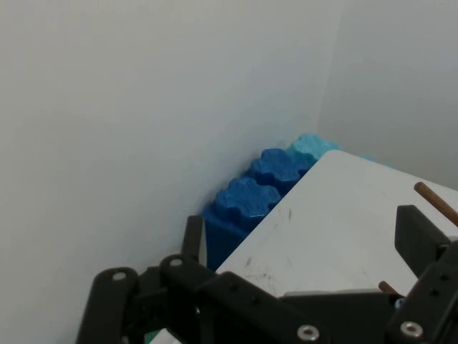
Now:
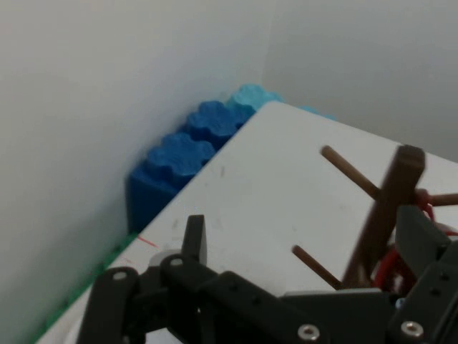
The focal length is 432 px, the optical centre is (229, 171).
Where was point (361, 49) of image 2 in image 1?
[418, 101]
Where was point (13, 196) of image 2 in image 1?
[104, 229]
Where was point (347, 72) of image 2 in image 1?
[404, 123]
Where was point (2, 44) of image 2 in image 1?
[111, 94]
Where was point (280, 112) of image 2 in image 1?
[342, 159]
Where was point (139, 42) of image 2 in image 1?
[216, 94]
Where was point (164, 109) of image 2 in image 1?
[232, 155]
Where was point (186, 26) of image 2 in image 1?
[255, 79]
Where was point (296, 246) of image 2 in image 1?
[383, 282]
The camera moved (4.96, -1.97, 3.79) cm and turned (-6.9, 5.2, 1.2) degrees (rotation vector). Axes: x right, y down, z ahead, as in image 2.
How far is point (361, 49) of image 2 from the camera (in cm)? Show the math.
Same point in image 1: (418, 101)
Lens distortion: small
With the camera's turn undone = (418, 101) rotated by (6.9, -5.2, -1.2) degrees = (375, 46)
Disparity in x = 375 - 361 = 14 px
Pixels from centre = 375 - 229 = 146 px
Depth = (focal length · move right - pixels from centre · move ahead) / disparity = (432 · 4.96 - 146 · 3.79) / 14 = (2142.72 - 553.34) / 14 = 1589.38 / 14 = 113.5 cm
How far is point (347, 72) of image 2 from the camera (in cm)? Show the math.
Same point in image 1: (404, 123)
Lens distortion: small
With the camera's turn undone = (404, 123) rotated by (6.9, -5.2, -1.2) degrees = (361, 68)
Disparity in x = 361 - 347 = 14 px
Pixels from centre = 361 - 229 = 132 px
Depth = (focal length · move right - pixels from centre · move ahead) / disparity = (432 · 4.96 - 132 · 3.79) / 14 = (2142.72 - 500.28) / 14 = 1642.44 / 14 = 117.3 cm
